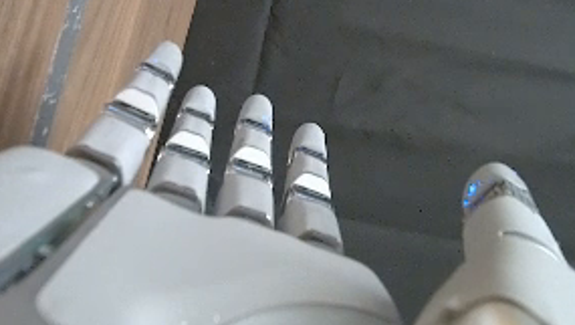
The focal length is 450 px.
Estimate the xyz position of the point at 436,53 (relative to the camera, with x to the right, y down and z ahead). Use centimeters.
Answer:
(17.2, -11.7, 50.7)

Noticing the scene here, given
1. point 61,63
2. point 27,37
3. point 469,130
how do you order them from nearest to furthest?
point 27,37 < point 61,63 < point 469,130

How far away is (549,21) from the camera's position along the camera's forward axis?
51.2 centimetres

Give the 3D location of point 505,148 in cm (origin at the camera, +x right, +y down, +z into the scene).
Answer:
(25.3, -1.7, 52.2)

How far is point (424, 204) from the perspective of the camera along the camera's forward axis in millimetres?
521

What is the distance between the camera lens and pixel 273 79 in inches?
19.49

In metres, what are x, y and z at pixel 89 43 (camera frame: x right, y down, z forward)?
(-0.112, -0.063, 0.248)

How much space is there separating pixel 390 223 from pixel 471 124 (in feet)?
0.462

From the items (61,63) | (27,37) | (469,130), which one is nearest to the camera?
(27,37)

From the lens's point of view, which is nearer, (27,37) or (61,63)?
(27,37)

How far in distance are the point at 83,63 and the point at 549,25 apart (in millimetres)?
507

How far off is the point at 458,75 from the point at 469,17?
0.064 meters

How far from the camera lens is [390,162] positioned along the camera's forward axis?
514mm

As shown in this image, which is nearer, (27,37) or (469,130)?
(27,37)

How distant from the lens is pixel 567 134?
0.526m

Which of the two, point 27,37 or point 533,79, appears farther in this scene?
point 533,79

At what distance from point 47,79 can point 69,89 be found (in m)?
0.027

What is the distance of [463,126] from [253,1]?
27.4 centimetres

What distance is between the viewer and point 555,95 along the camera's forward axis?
0.521 m

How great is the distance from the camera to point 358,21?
1.629 ft

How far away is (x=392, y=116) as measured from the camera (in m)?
0.509

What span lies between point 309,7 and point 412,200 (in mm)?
235

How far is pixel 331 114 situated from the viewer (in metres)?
0.504
